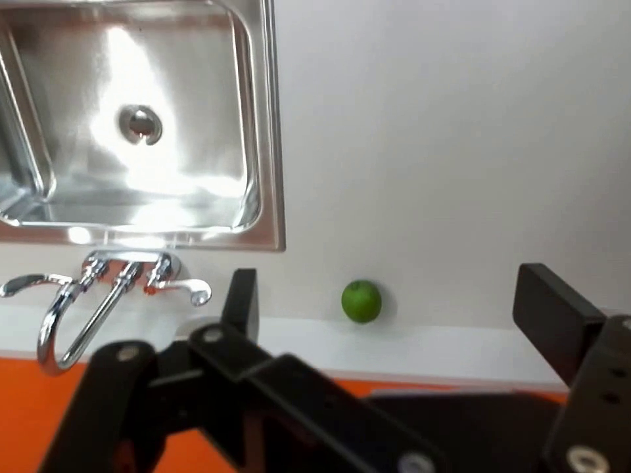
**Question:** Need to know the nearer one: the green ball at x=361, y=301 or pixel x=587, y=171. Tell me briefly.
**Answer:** The nearer to the camera, of the green ball at x=361, y=301 and pixel x=587, y=171, is pixel x=587, y=171.

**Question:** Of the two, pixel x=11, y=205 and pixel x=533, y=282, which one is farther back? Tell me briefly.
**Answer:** Of the two, pixel x=11, y=205 and pixel x=533, y=282, the farther is pixel x=11, y=205.

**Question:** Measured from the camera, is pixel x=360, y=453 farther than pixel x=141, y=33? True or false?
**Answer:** false

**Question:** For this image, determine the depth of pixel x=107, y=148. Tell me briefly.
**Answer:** Seen from the camera, pixel x=107, y=148 lies at a depth of 75 centimetres.

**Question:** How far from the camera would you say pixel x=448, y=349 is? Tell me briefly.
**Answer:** In this image, the depth of pixel x=448, y=349 is roughly 73 centimetres.

